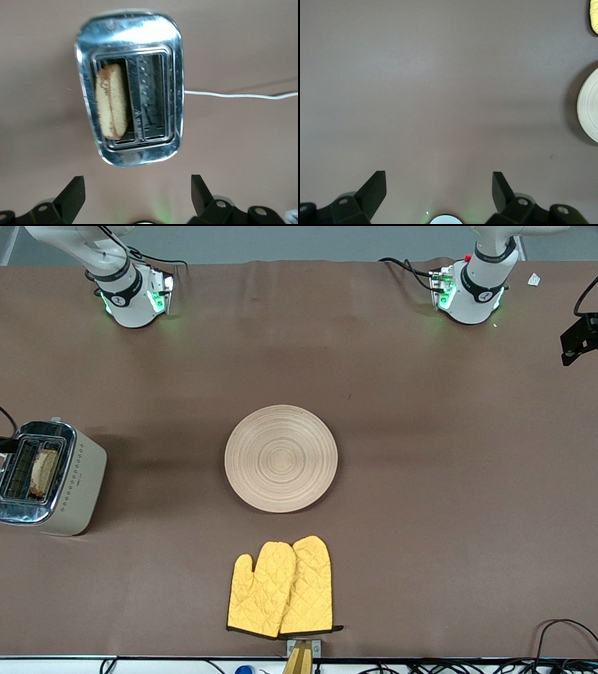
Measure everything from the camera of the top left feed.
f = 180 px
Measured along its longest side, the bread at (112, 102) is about 10.6 centimetres.
